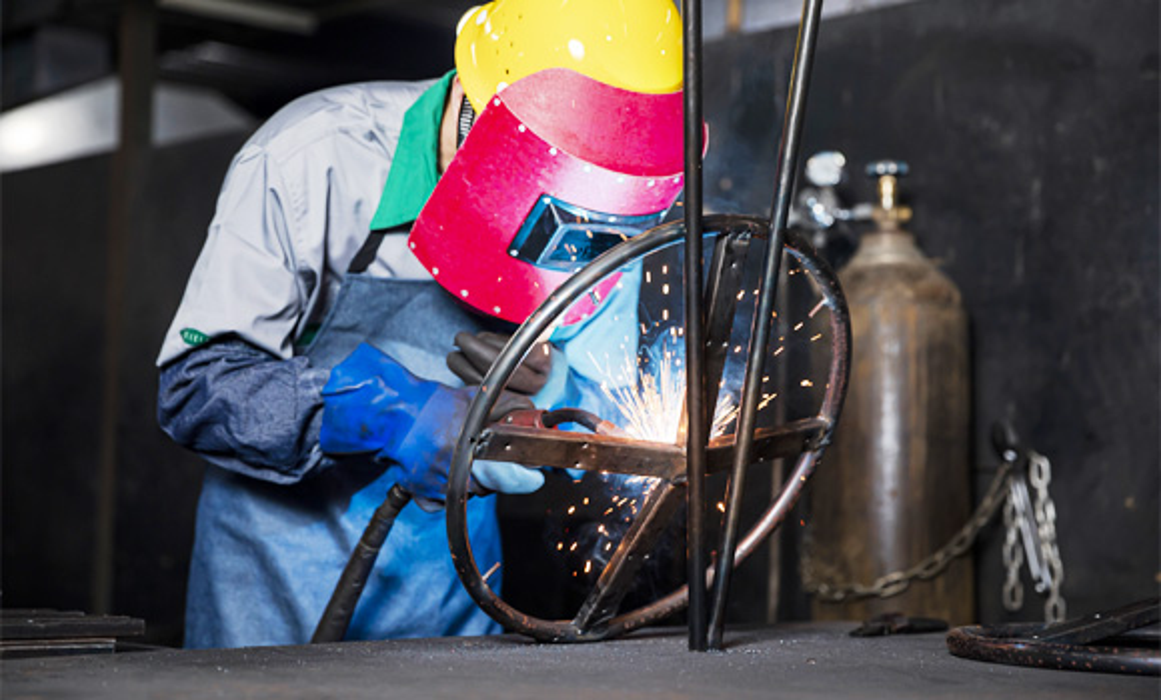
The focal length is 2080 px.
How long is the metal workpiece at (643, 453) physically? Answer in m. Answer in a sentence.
I'd guess 0.53 m.
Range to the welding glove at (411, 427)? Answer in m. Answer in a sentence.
It's 2.40 m away.
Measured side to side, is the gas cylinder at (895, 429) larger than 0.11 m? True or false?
true
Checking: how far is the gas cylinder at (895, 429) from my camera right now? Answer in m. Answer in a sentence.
The depth is 3.92 m.
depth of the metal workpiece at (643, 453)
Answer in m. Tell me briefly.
Estimated at 2.24 m.
